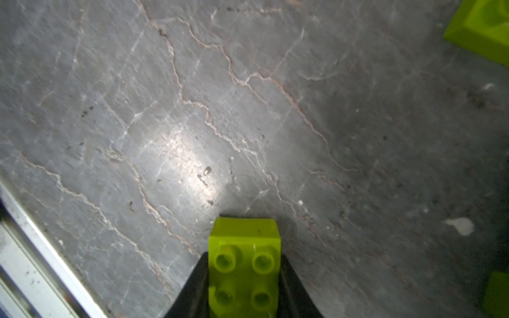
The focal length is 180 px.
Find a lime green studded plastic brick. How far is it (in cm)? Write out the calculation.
Pixel: (244, 241)
Edge pixels: (208, 267), (279, 269)
Apparent size = √((279 − 208)² + (269 − 267)²) = 71 px
Real size ≈ 3.1 cm
Depth = focal length × real size ÷ apparent size = 180 × 3.1 ÷ 71 = 7.9 cm
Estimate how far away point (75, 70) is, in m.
0.097
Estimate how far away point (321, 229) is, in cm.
9.4
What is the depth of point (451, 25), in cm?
7.7
